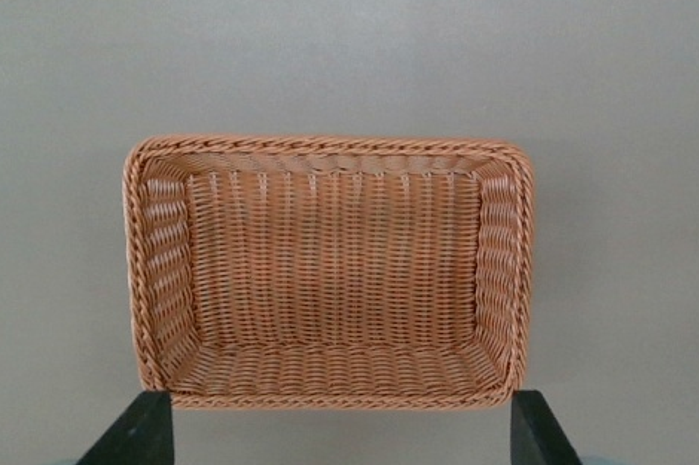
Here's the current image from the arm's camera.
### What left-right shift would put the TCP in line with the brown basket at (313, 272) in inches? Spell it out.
two inches to the left

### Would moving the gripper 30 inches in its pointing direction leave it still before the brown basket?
nope

